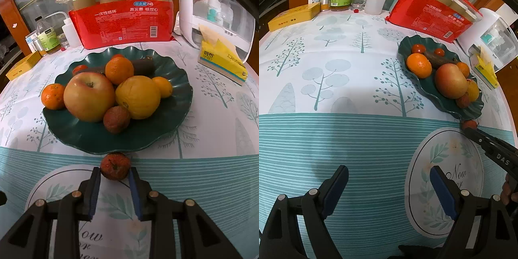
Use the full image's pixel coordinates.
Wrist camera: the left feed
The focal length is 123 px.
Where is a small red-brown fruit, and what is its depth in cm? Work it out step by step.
Position in the image: (117, 119)
Edges: (105, 127), (128, 110)
Size in the image = sqrt((128 - 105)^2 + (127 - 110)^2) = 29 px
Real size: about 3.2 cm
Distance = focal length * real size / size in the image = 123 * 3.2 / 29 = 13.6 cm
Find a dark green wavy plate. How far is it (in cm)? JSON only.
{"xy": [178, 124], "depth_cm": 12.3}
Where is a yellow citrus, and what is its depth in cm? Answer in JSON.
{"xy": [138, 96], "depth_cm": 12.3}
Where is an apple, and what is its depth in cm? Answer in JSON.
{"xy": [88, 96], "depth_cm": 12.3}
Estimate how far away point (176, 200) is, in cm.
11.1
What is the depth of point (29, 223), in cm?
4.7
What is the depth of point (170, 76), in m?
0.174
